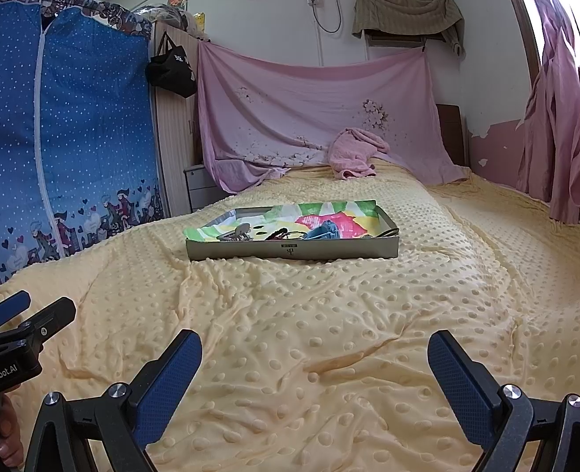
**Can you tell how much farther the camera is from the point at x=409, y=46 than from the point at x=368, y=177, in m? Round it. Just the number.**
0.4

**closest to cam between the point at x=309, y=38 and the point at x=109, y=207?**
point at x=109, y=207

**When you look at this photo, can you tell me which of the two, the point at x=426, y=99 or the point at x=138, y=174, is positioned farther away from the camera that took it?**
point at x=426, y=99

